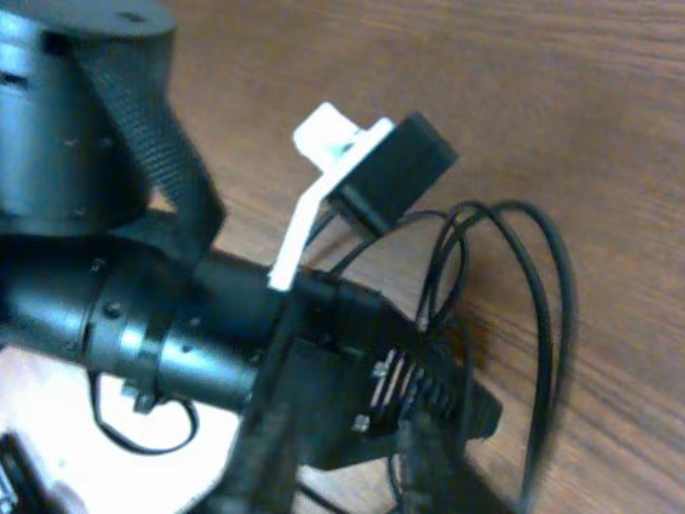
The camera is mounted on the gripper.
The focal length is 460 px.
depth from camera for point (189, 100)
0.407 m

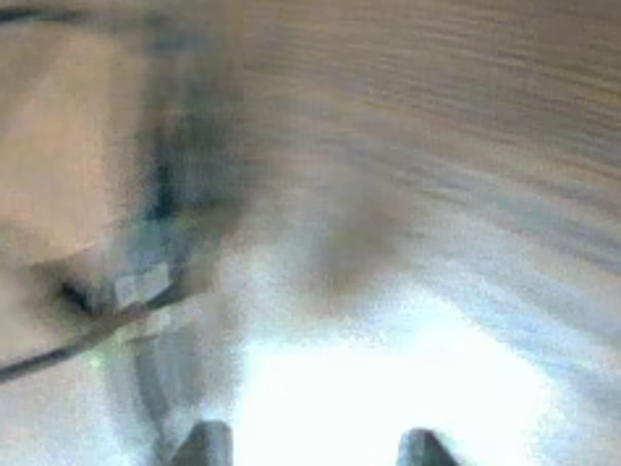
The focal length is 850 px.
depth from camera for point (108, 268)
0.315 m

